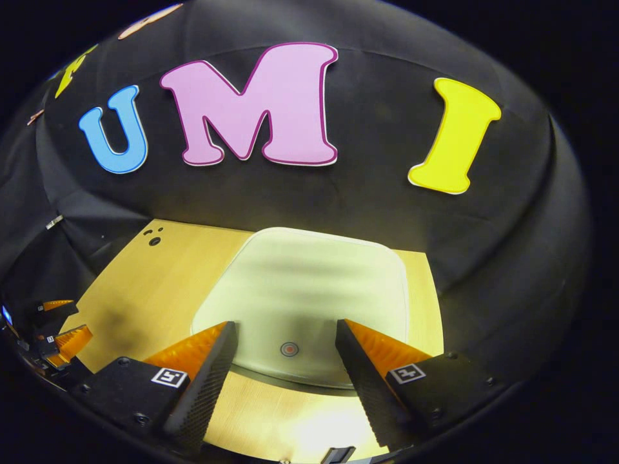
The image puts the spot at pixel (x=365, y=211) at a depth of 19.5 inches.
Measured point to point, the spot at pixel (x=316, y=185) and the spot at pixel (x=458, y=272) are 23.0 inches apart.
The scene depth at the spot at pixel (x=407, y=135) is 12.4 inches.
In this image, the depth of the spot at pixel (x=397, y=169) is roughly 15.0 inches.
